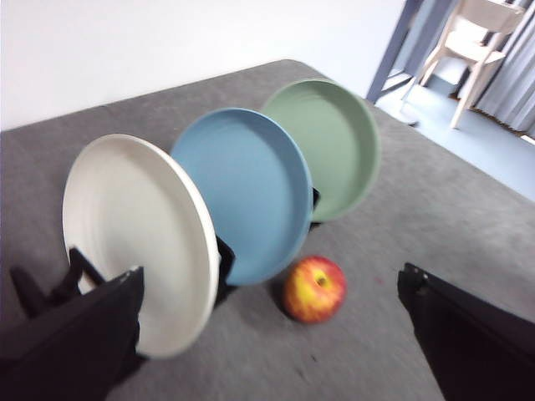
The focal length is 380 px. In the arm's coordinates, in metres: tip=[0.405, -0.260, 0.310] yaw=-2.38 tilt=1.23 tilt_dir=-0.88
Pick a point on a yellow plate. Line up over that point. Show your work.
Yellow plate: at (126, 226)
Going straight down, the gripper lands: below the picture
Error right in the picture ≈ -0.111 m
Error up in the picture ≈ 0.192 m
Picture right, in the arm's axes = (cos(yaw), sin(yaw)) = (cos(-2.38), sin(-2.38)) = (-0.724, -0.690)
Picture up, in the arm's axes = (-sin(yaw), cos(yaw)) = (0.690, -0.724)
Move = error right × picture right + error up × picture up = -0.111 × (-0.724, -0.690) + 0.192 × (0.690, -0.724) = (0.213, -0.062) m
Target = tip + move = (0.405, -0.260) + (0.213, -0.062) = (0.618, -0.322) m
Distance to move = √(0.213² + (-0.062)²) = 0.222 m
Lined up already (within 0.02 m)? 0.222 ≥ 0.02, so no
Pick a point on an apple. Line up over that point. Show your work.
Apple: at (315, 289)
Going straight down, the gripper lands: below the picture
Error right in the picture ≈ 0.097 m
Error up in the picture ≈ 0.178 m
Picture right, in the arm's axes = (cos(yaw), sin(yaw)) = (cos(-2.38), sin(-2.38)) = (-0.724, -0.690)
Picture up, in the arm's axes = (-sin(yaw), cos(yaw)) = (0.690, -0.724)
Move = error right × picture right + error up × picture up = 0.097 × (-0.724, -0.690) + 0.178 × (0.690, -0.724) = (0.053, -0.196) m
Target = tip + move = (0.405, -0.260) + (0.053, -0.196) = (0.458, -0.456) m
Distance to move = √(0.053² + (-0.196)²) = 0.203 m
Lined up already (within 0.02 m)? 0.203 ≥ 0.02, so no
